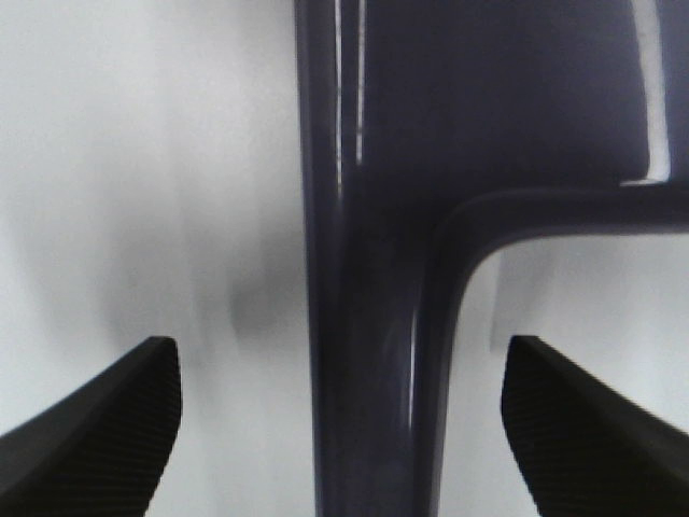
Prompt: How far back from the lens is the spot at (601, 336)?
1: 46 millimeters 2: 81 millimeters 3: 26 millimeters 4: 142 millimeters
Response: 4

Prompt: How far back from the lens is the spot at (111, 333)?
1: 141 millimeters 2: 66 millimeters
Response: 1

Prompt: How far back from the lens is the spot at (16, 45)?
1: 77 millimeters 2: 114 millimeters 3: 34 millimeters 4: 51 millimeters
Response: 2

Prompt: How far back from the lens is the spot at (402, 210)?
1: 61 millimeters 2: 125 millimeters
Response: 2

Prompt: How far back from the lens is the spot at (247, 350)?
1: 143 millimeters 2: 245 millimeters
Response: 1

